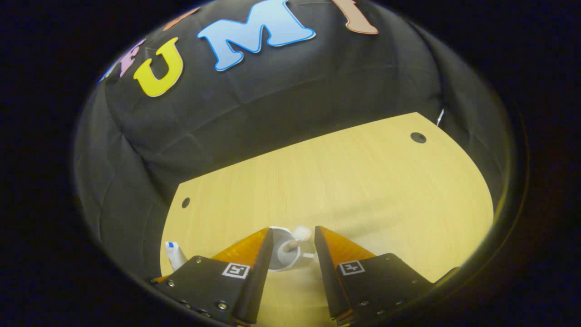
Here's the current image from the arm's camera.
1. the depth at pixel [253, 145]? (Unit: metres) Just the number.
0.609
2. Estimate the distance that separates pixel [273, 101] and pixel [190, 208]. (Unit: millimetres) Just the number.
540
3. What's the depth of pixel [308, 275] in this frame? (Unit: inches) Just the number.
8.1
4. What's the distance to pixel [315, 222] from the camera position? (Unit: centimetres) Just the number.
28.2
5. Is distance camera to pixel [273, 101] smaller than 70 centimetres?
yes
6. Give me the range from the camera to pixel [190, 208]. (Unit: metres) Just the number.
0.469
